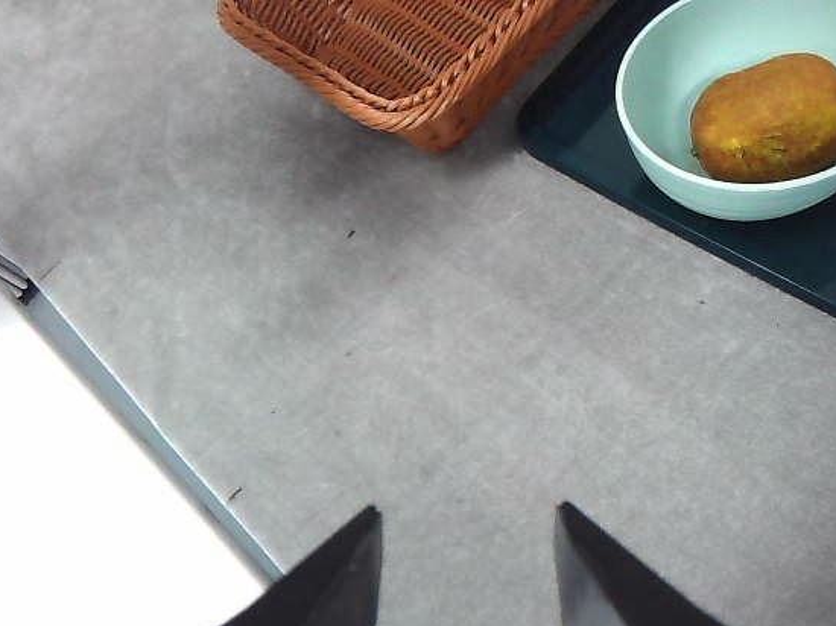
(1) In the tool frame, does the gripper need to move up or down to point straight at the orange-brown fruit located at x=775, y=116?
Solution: Up.
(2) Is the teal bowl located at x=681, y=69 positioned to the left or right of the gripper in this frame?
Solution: Right.
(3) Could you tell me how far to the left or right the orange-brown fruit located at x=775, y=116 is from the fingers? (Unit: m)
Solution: 0.134 metres right.
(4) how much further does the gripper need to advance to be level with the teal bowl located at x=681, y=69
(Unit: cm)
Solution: 26.8 centimetres.
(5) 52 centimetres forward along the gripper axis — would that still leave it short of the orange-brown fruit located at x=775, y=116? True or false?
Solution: False.
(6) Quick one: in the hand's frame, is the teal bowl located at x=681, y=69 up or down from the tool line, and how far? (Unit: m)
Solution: 0.085 metres up.
